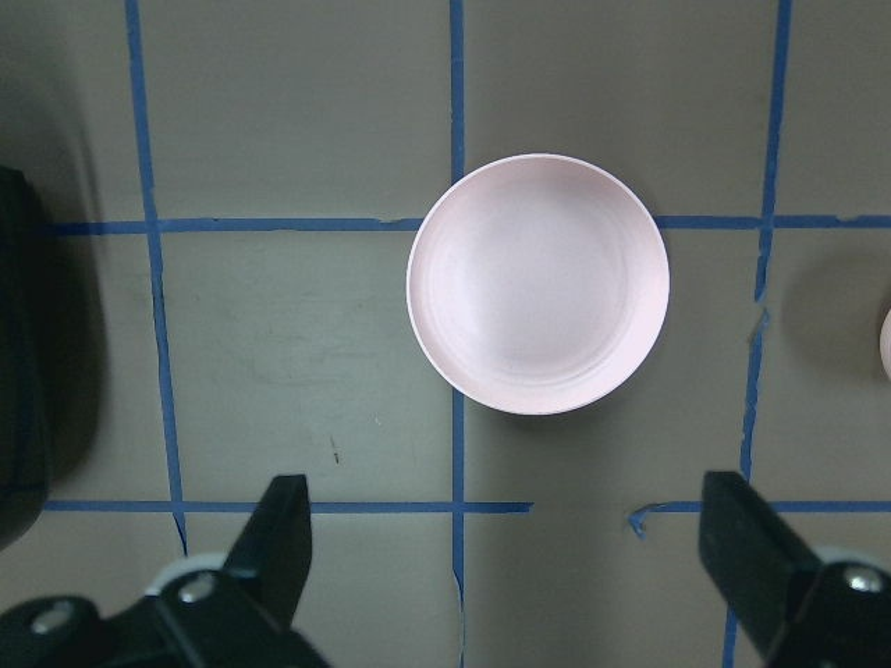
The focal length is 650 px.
Which way is the bowl at (x=536, y=277) from the fingertips, left or right, and how far? Round it. Write numbers in words.
Answer:
Four centimetres to the right.
How far must the jaws travel forward to reach the level of the bowl at (x=536, y=277)? Round it. Write numbers in words.
Answer:
Thirty-six centimetres.
